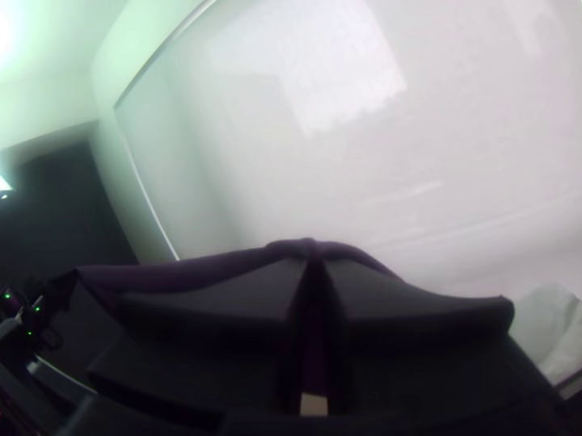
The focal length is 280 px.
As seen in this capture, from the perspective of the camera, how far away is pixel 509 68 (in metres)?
0.430

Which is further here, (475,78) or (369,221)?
(369,221)

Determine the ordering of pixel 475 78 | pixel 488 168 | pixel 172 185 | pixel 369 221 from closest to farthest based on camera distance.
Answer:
1. pixel 475 78
2. pixel 488 168
3. pixel 369 221
4. pixel 172 185

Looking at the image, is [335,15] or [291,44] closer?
[335,15]

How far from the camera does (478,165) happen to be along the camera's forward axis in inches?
22.45

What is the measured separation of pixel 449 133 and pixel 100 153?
1724 millimetres

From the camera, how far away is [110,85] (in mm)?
1067

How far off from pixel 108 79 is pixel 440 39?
4.745 ft

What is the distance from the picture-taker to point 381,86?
602 millimetres

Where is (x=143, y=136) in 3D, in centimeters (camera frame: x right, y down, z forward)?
(-67.1, -34.1, 108.3)

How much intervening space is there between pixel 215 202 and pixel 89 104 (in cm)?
112.1

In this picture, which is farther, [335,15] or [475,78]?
[335,15]

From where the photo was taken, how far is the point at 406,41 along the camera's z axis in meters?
0.523

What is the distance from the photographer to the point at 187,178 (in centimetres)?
104.2

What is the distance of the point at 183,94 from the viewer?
34.89 inches

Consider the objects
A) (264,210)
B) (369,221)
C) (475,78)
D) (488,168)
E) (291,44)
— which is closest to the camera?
(475,78)

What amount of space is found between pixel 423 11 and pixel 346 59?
0.239 metres

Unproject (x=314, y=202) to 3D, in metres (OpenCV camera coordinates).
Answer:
(0.071, -0.047, 0.828)

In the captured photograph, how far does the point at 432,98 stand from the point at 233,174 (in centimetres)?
66.3

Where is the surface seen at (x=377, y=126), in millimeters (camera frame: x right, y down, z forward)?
(216, -230, 651)

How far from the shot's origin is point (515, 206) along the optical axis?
55.9 centimetres

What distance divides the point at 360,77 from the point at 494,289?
2.437ft

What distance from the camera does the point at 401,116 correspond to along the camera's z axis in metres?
0.612
